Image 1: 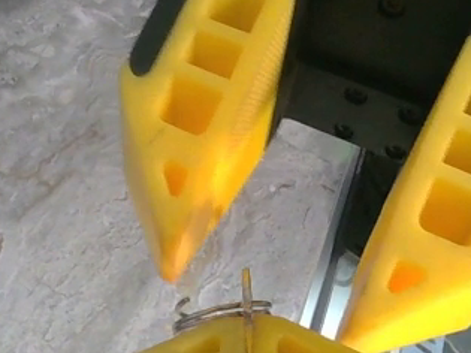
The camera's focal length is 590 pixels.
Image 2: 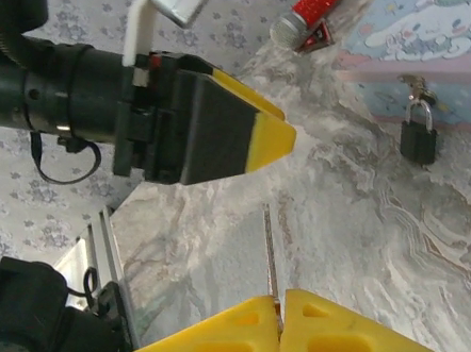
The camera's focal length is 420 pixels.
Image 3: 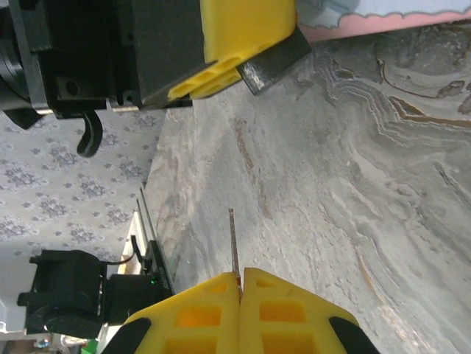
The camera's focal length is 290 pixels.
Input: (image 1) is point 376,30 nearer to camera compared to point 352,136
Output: Yes
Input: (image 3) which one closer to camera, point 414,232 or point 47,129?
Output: Point 414,232
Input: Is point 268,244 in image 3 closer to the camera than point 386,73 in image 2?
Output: Yes
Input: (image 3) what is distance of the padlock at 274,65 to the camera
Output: 0.122 meters
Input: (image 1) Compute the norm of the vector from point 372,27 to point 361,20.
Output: 0.004 meters
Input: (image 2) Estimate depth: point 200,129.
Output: 0.219 meters
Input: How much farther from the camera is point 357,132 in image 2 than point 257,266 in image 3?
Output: 0.189 meters
